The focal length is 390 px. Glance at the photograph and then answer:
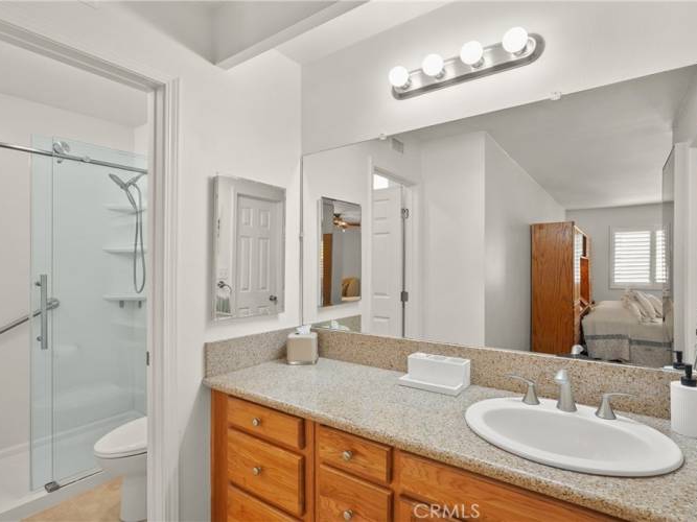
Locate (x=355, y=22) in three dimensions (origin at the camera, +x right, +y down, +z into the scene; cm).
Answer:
(3, -106, 171)

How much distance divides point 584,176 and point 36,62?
8.82 ft

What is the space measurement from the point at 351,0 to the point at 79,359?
2.66m

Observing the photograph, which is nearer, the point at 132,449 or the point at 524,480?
the point at 524,480

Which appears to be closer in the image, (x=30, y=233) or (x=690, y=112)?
(x=690, y=112)

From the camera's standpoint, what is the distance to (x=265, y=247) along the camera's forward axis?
188 cm

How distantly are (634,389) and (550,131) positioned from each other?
92 cm

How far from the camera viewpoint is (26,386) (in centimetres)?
254

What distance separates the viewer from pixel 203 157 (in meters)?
1.63

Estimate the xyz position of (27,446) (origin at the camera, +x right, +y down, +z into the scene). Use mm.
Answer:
(-2122, 1225, 2528)

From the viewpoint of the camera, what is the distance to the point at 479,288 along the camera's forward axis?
1.54 metres

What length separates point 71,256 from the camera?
2.49 meters

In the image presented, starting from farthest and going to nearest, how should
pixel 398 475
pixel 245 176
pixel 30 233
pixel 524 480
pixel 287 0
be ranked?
pixel 30 233 → pixel 245 176 → pixel 287 0 → pixel 398 475 → pixel 524 480

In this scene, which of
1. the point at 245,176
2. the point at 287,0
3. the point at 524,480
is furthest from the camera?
the point at 245,176

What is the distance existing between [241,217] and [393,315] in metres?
0.83

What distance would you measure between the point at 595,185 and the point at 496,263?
16.9 inches

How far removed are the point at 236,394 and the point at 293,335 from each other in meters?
0.43

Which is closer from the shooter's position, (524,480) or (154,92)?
(524,480)

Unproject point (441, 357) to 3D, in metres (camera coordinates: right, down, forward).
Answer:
(0.36, 0.38, 1.50)

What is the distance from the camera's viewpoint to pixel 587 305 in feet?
4.51

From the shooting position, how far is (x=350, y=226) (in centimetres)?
192

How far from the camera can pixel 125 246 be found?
280 cm

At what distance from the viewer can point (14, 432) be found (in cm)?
249
